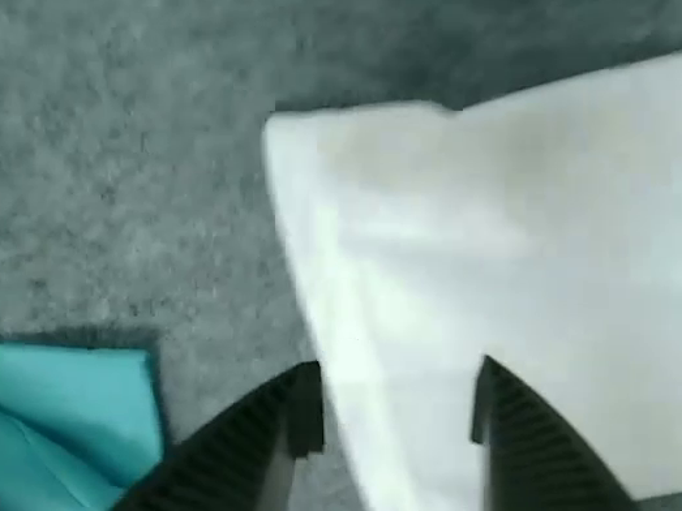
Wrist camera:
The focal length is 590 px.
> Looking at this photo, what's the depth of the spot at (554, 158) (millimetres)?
179
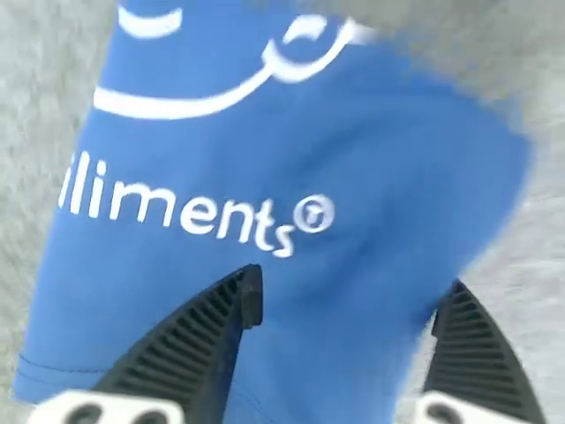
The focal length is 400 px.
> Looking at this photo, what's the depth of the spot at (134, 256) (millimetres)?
146
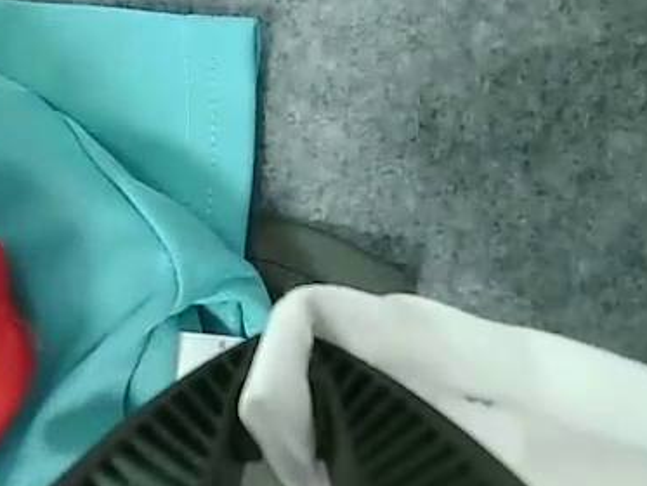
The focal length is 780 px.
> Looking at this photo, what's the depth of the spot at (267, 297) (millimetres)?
173
